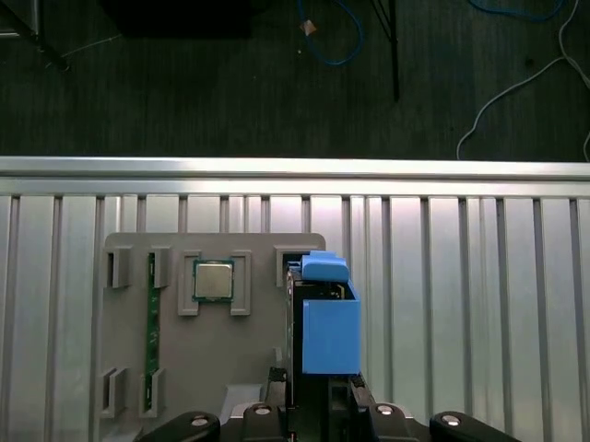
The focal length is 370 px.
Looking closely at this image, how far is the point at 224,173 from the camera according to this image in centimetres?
35.8

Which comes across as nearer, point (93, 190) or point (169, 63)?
point (93, 190)

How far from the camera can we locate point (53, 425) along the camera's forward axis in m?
0.330

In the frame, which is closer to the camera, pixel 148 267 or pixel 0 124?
pixel 148 267

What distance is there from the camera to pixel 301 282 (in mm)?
136

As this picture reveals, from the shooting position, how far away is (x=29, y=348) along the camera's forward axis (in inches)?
13.11

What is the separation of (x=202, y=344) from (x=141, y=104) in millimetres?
1045

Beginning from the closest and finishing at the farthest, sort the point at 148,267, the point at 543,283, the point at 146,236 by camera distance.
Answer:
the point at 148,267, the point at 146,236, the point at 543,283

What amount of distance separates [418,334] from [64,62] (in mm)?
1322

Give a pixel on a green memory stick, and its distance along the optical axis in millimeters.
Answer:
(152, 313), 319 millimeters

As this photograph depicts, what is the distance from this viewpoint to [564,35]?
1.298 m

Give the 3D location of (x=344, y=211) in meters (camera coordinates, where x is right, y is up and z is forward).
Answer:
(0.049, 0.014, 0.365)

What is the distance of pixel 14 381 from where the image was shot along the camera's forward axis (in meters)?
0.331

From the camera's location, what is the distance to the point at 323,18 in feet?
4.025

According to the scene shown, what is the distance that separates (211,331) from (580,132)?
1492 millimetres

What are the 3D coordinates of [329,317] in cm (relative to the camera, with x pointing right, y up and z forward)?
(1.2, -3.1, 12.3)

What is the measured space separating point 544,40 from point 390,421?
1.635 meters

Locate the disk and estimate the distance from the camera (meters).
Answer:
[328,332], 0.123 meters

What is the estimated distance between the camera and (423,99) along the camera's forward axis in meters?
1.235

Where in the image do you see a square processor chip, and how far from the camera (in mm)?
(212, 280), 328 mm
